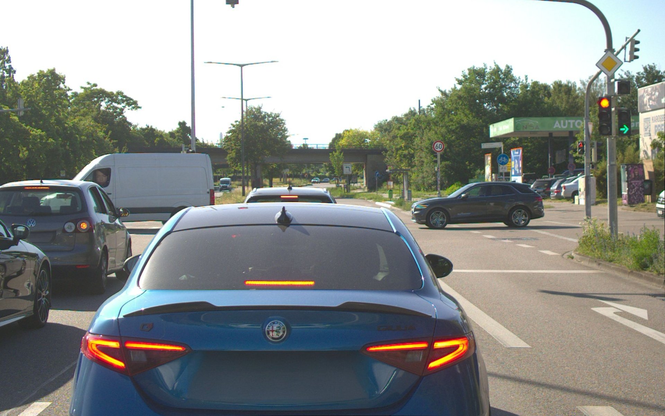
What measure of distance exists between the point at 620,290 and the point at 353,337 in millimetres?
14022

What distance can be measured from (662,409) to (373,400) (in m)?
4.31

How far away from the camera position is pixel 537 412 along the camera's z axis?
321 inches

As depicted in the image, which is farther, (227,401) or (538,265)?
(538,265)

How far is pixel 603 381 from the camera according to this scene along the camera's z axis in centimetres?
933

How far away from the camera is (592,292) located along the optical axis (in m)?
17.4

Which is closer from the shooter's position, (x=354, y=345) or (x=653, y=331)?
(x=354, y=345)

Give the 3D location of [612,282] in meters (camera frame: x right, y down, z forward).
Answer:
(4.57, 1.26, 19.20)

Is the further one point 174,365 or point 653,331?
point 653,331

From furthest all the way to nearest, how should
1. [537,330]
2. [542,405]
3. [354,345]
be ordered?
[537,330] → [542,405] → [354,345]

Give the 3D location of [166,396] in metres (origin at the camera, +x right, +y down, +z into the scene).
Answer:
(-0.64, 0.74, 4.59)

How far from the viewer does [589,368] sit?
400 inches

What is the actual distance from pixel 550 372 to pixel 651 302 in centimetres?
681

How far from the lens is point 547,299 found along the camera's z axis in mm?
16299

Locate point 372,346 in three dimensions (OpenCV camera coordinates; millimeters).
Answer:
(165, 547, 4589)

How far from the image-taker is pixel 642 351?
11.3m

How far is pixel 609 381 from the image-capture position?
9443 millimetres

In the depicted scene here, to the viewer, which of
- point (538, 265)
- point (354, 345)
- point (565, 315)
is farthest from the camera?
point (538, 265)

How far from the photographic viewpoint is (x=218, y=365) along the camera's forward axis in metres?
4.61

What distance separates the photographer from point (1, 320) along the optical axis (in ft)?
39.2

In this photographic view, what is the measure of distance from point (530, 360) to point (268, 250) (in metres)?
5.99

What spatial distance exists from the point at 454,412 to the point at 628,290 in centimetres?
1388

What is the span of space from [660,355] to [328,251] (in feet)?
21.8
